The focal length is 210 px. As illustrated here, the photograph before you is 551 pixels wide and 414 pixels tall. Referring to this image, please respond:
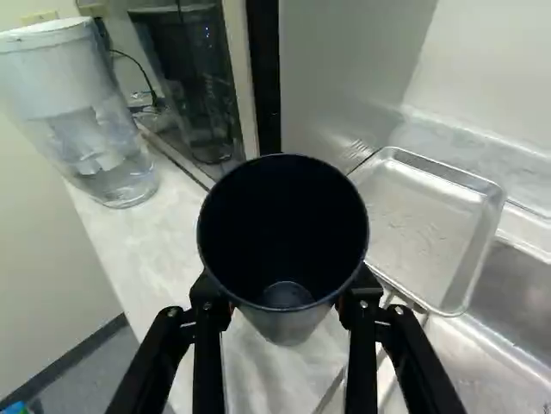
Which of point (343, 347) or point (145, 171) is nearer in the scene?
point (343, 347)

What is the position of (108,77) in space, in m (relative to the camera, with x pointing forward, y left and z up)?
(0.278, 0.249, 0.196)

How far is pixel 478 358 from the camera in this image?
0.227 meters

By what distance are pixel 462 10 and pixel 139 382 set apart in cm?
60.2

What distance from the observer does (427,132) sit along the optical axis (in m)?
0.440

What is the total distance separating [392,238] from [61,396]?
1.461 metres

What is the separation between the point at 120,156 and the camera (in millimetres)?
337

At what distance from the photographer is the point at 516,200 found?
387mm

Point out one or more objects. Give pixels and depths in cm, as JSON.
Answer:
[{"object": "dark cup", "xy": [284, 220], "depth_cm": 15.8}, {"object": "shallow metal tray", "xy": [422, 228], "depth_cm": 34.5}]

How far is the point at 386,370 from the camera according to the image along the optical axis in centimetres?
21.8

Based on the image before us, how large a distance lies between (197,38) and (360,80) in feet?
0.630

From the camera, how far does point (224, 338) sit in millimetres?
240

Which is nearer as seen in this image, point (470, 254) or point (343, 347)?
point (343, 347)

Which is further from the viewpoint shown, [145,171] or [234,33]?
[145,171]

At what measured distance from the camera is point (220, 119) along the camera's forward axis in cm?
21.9

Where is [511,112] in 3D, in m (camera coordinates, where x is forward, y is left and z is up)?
(0.352, -0.406, 0.186)

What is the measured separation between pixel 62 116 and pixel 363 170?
497 mm

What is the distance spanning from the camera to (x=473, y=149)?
1.317 ft
